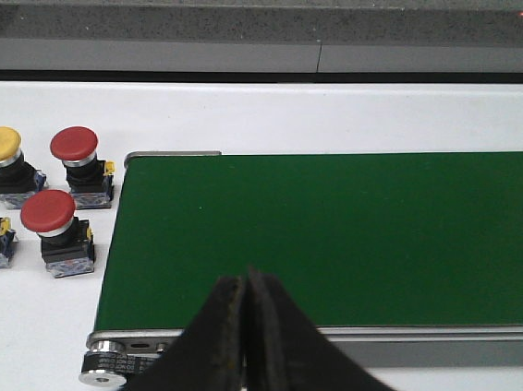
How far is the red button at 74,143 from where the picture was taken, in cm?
37 centimetres
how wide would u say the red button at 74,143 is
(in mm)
37 millimetres
